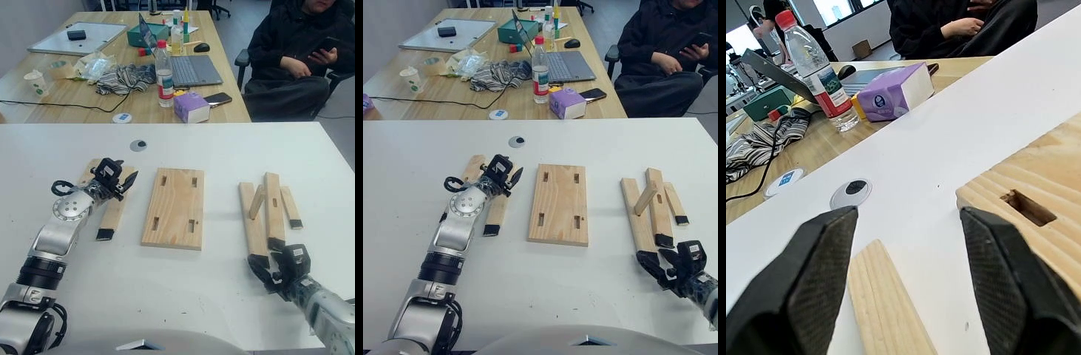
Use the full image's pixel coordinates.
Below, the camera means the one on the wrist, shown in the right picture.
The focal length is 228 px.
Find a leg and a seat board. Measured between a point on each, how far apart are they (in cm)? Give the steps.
Leg: at (884, 302), depth ≈ 15.1 cm
Seat board: at (1077, 211), depth ≈ 12.5 cm
Offset across the image ≈ 12.4 cm
Depth offset = 15.1 - 12.5 = 2.6 cm
Straight-line distance = √(offset across the image² + depth offset²) = √(12.4² + 2.6²) = 12.7 cm
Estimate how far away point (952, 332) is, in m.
0.130
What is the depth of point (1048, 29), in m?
0.425
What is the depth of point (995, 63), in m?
0.399
